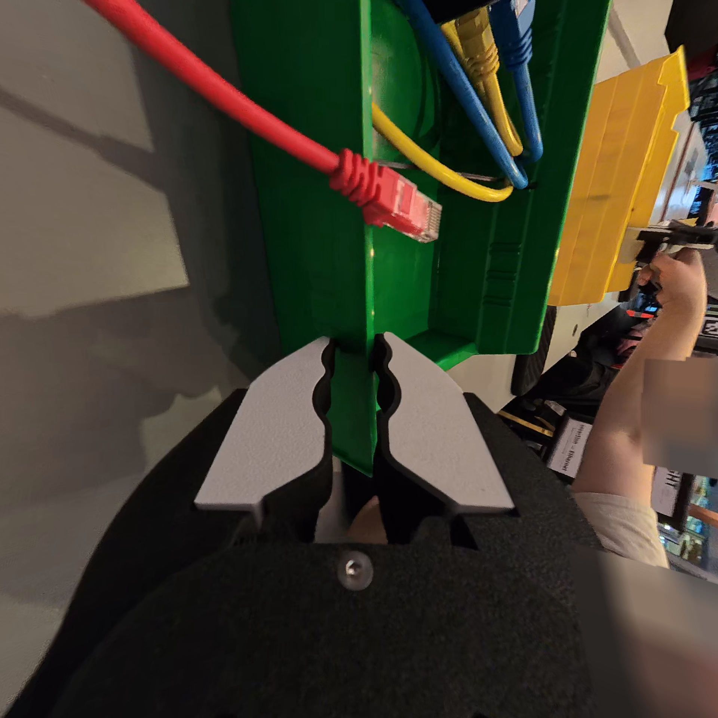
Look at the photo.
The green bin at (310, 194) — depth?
~12.3 cm
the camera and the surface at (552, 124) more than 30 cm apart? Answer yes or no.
No
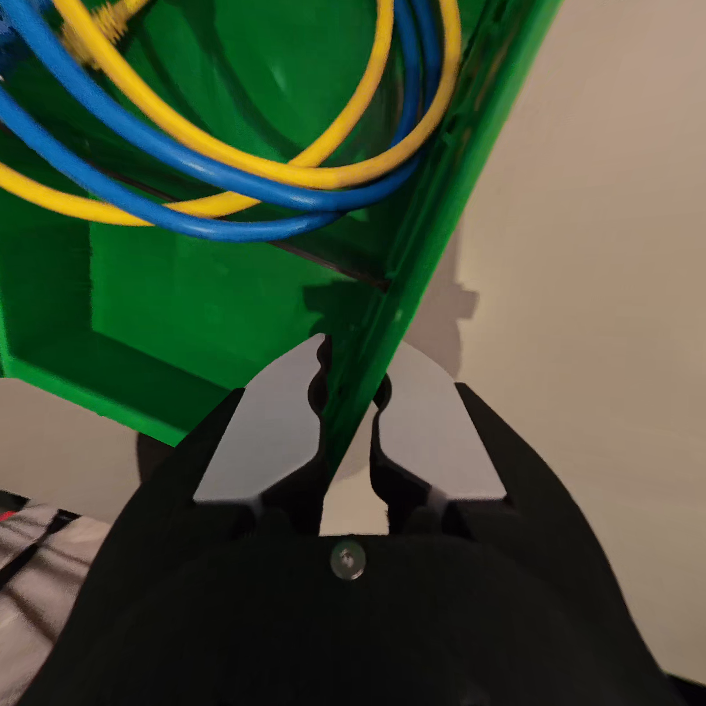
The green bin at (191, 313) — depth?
~20.1 cm
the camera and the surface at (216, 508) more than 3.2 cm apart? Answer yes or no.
Yes
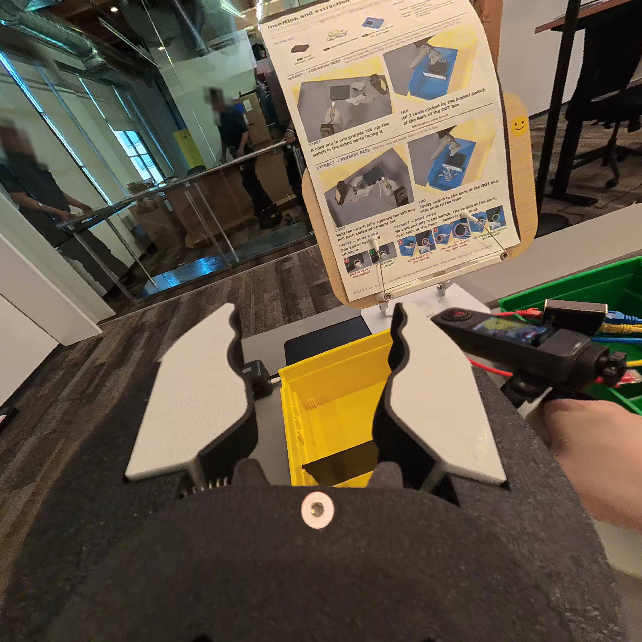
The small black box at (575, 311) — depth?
~33.3 cm
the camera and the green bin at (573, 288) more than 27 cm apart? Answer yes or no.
Yes
